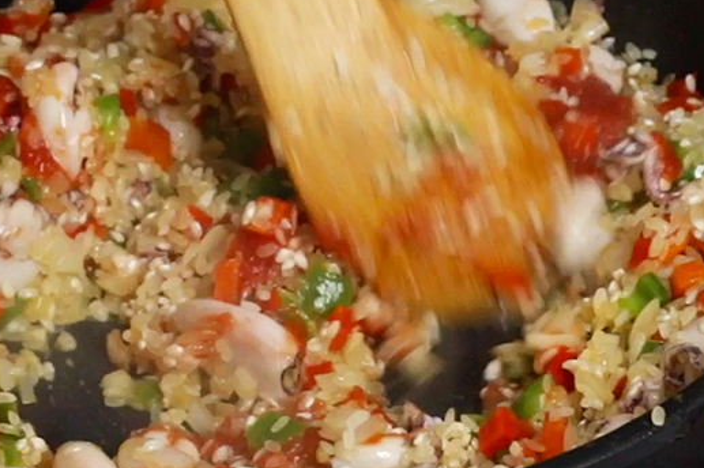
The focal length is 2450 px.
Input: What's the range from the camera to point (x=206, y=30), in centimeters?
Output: 71.7 centimetres.
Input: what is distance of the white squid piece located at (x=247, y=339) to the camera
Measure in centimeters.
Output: 63.6 centimetres.
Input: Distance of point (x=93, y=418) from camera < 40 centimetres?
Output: No.
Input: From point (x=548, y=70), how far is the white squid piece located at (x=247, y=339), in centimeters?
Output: 12.9 centimetres.
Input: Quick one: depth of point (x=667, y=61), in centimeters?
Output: 70.5 centimetres.
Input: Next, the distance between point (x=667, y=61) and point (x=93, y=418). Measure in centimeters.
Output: 19.4 centimetres.
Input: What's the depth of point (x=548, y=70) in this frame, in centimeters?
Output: 70.2 centimetres.
